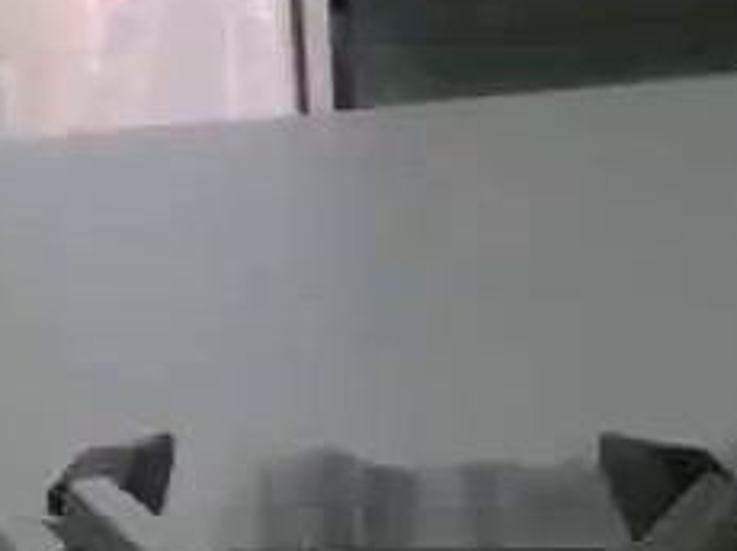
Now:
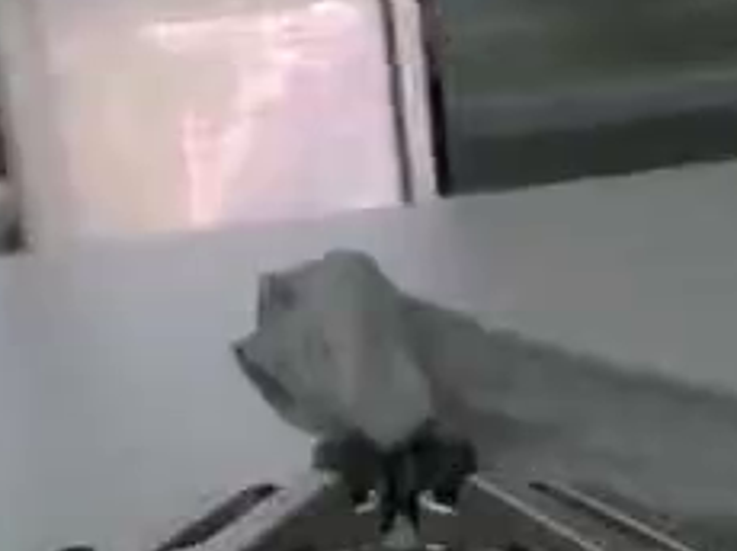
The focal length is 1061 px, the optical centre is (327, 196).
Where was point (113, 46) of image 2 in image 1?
out of view
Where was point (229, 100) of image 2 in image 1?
out of view
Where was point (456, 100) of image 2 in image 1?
out of view
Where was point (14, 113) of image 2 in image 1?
out of view
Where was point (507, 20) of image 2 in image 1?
out of view
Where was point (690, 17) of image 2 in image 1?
out of view
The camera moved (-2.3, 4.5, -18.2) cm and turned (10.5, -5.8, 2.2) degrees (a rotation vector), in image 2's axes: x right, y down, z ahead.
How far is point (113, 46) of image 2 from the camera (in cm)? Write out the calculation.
Match in image 1: out of view, so can't triangulate
Depth ≈ 176.0 cm
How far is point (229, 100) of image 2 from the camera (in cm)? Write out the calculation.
Match in image 1: out of view, so can't triangulate
Depth ≈ 177.3 cm
